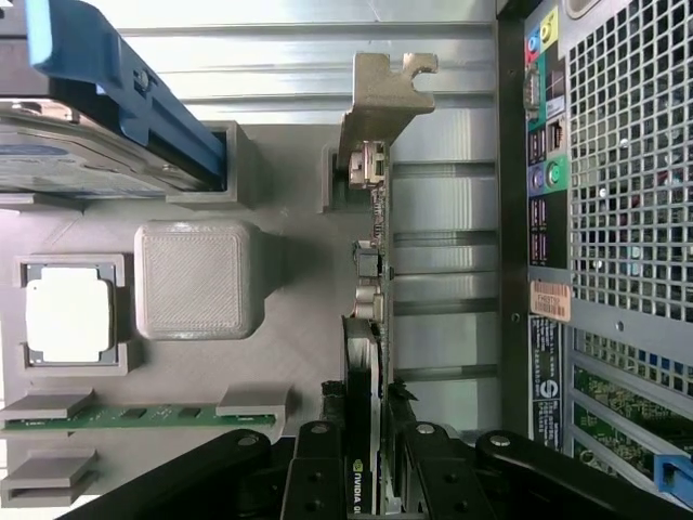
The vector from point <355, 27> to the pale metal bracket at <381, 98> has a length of 16.1 cm.
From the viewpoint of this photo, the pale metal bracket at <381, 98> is 10.9 cm away.
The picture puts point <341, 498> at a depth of 7.6 cm.
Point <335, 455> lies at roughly 9.2 cm from the camera.
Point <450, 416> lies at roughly 25.2 cm from the camera.
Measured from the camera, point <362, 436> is 13.7 cm away.
